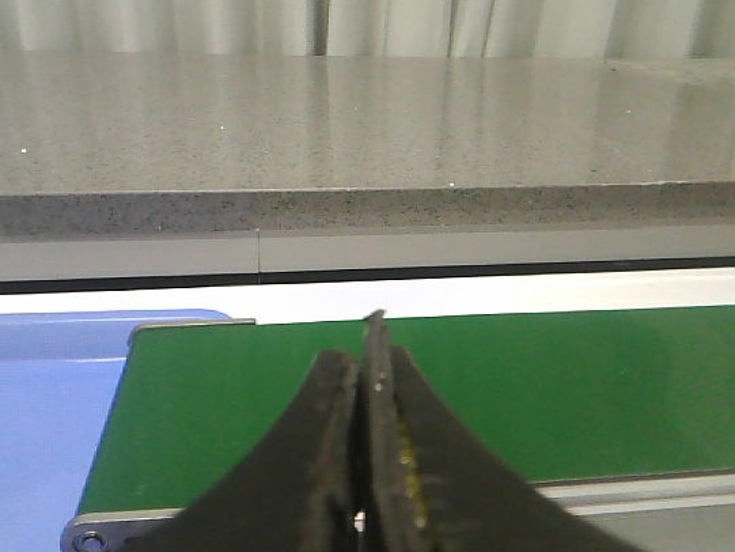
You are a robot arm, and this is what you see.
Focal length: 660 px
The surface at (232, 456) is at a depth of 0.34 m.
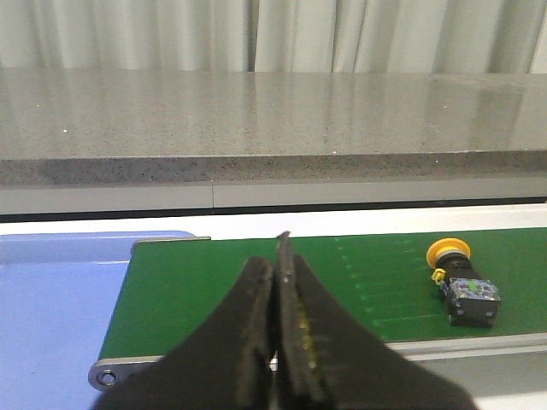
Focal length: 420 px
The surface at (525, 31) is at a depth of 1.17 m.
